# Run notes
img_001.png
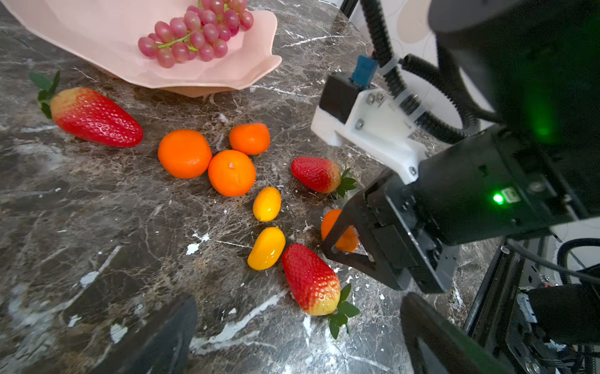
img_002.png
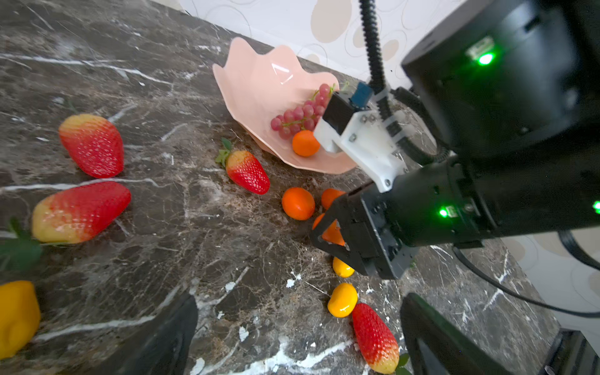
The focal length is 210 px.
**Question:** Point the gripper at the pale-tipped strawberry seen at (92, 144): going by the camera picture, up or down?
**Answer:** up

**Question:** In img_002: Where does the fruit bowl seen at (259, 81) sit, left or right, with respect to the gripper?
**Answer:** left

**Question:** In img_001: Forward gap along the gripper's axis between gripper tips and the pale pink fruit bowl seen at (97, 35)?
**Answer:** roughly 0.202 m

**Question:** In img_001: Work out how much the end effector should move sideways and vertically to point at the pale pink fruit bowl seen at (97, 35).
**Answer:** 0.205 m to the left, then 0.122 m up

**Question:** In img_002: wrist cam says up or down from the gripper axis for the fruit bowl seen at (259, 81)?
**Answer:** up

